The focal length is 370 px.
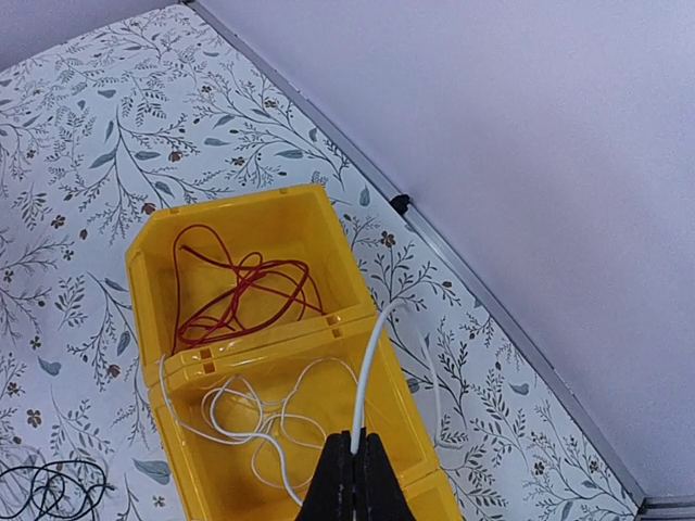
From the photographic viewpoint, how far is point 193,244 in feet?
0.968

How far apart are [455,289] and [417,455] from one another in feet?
0.655

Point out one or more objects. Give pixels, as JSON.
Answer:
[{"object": "white cable", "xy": [364, 370]}, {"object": "red cable", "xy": [241, 291]}]

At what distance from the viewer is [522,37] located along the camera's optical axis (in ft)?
0.779

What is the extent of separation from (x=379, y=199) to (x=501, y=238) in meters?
0.142

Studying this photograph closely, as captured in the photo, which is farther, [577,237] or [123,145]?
[123,145]

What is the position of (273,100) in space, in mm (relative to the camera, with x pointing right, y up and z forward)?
(-101, 209, 454)

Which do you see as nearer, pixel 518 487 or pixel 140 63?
pixel 518 487

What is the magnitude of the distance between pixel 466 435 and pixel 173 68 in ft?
1.925

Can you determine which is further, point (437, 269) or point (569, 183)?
point (437, 269)

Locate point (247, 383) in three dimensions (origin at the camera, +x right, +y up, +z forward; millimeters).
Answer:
(-83, -102, 281)

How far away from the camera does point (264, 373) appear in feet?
0.892

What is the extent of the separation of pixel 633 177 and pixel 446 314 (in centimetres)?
22.3

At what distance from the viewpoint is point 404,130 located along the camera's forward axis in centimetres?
39.3

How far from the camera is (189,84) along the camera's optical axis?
43.5 cm

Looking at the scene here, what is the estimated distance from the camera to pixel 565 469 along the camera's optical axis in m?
0.315

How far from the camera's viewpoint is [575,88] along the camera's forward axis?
0.229 meters

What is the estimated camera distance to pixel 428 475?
0.215m
